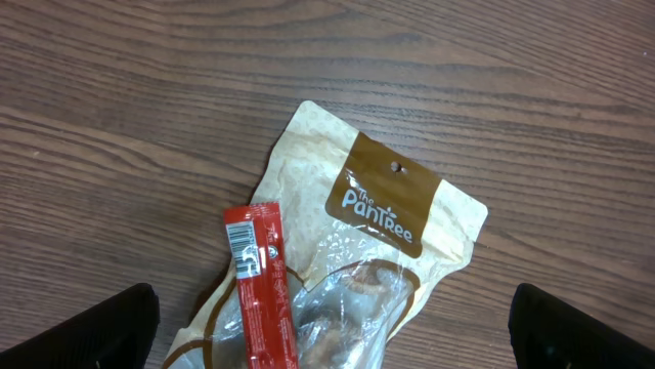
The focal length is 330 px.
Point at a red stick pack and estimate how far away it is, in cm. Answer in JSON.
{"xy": [253, 221], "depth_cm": 19.9}
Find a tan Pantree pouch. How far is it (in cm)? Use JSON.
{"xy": [383, 223], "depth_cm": 20.7}
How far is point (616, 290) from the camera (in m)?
0.26
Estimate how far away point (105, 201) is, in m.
0.21
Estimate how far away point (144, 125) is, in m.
0.21
